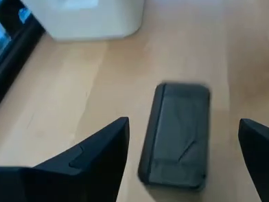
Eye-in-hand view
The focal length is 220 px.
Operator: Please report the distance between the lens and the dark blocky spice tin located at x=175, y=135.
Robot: 11.2 centimetres
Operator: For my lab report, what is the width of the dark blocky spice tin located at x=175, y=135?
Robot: 3.1 centimetres
